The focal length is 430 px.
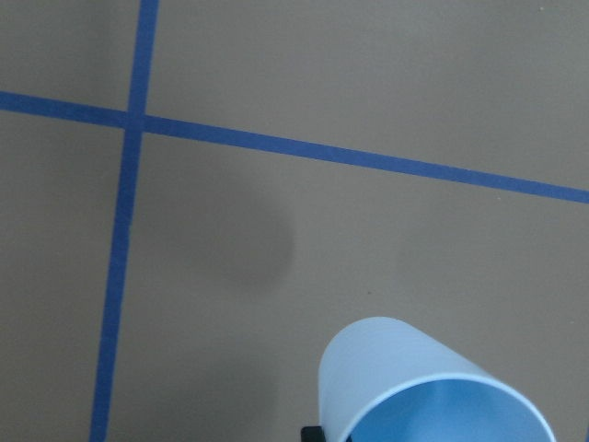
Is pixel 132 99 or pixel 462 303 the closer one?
pixel 132 99

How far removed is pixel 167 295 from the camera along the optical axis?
0.871ft

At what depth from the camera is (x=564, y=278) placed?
0.34 metres

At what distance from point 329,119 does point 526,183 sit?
0.16 metres

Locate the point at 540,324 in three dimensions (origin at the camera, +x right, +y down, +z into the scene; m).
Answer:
(0.198, 0.082, 0.342)

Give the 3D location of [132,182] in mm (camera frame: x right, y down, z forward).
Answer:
(-96, -24, 253)

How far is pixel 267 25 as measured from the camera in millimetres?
263

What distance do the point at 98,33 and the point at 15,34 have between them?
0.139 ft

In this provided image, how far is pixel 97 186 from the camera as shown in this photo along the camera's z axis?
0.25 m

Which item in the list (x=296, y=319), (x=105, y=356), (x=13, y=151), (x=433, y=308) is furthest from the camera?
(x=433, y=308)

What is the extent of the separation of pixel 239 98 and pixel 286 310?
0.14 m

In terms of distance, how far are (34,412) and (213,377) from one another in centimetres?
10.7

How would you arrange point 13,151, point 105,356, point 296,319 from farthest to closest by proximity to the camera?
point 296,319 > point 105,356 > point 13,151

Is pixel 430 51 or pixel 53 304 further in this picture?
pixel 430 51

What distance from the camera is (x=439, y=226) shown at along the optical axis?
0.31m

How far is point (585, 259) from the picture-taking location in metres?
0.35

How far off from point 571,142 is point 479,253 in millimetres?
116

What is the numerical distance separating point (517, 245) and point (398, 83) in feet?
0.51

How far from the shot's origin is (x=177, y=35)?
0.822 ft

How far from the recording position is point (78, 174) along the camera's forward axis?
0.25 m

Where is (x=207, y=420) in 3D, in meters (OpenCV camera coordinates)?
(-0.057, 0.130, 0.281)

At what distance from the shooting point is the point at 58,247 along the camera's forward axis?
0.811 ft
